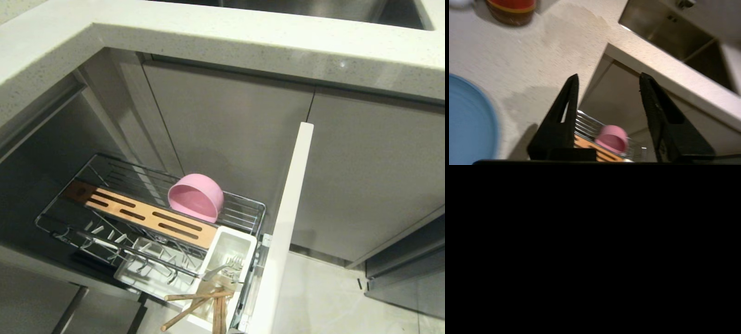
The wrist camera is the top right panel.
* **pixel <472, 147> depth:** 7 inches
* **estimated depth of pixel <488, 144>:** 7 inches
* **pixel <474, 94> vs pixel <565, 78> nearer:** pixel <474, 94>
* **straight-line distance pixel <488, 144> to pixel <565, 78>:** 6 inches
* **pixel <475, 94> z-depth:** 8 inches
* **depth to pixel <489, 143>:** 7 inches
